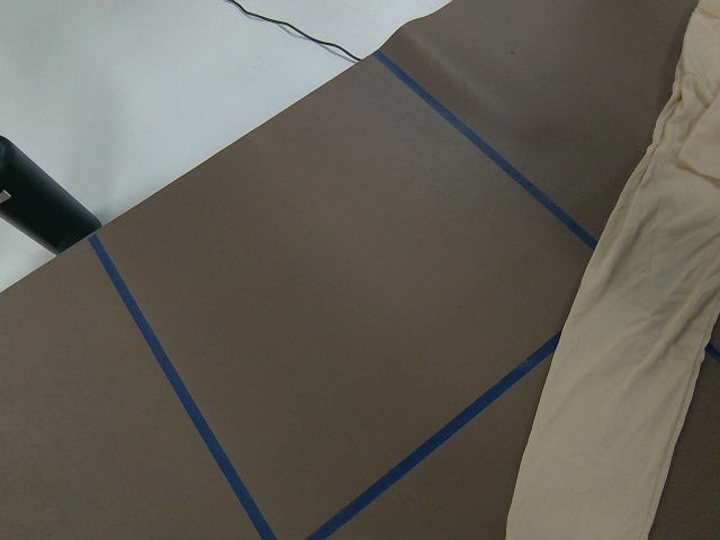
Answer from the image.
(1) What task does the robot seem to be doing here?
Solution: Probably handling or folding a garment
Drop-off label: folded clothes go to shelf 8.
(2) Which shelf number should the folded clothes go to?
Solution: Shelf 8
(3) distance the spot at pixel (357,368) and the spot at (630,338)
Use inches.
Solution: 9.8 in.
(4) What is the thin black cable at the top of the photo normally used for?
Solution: A cable like that normally carries power or data to a device.
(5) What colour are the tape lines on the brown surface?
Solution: Dark blue
